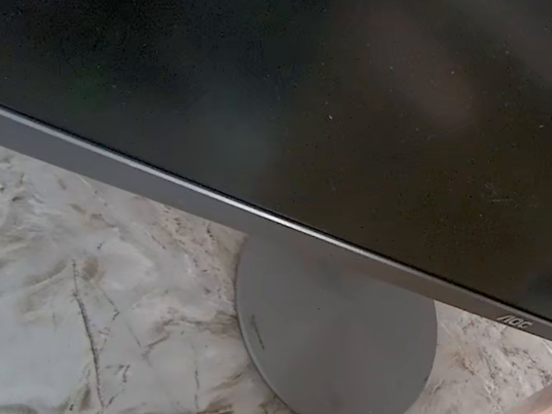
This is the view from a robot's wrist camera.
depth from camera for point <336, 256>
(Unit: cm) Tell me briefly.
Answer:
The picture puts point <336, 256> at a depth of 25.6 centimetres.
Give me the depth of point <41, 27>. (Unit: cm) Tell me briefly.
Answer:
Point <41, 27> is at a depth of 18.9 centimetres.
depth check: point <475, 46> vs point <81, 373>, which is farther
Use a full sentence.
Answer:
Between point <81, 373> and point <475, 46>, the one that lies farther from the camera is point <81, 373>.
Please verify whether the lens is less than 20 centimetres from point <139, 323>.
Answer:
No
Check if point <299, 152> is closer to camera than point <192, 2>.
Answer:
No
How long would a straight line from point <139, 323> to point <336, 256> be in cm? Use a full sentence.
Answer:
Measured point to point, point <139, 323> and point <336, 256> are 19.4 centimetres apart.
how far is it point <192, 2> to point <475, 46>
(Unit: cm) Tell me briefly.
Answer:
Between point <192, 2> and point <475, 46>, the distance is 8.7 centimetres.
For the log: distance between point <81, 373> and point <41, 27> in cm? Tell me briefly.
Answer:
The straight-line distance between point <81, 373> and point <41, 27> is 24.4 centimetres.
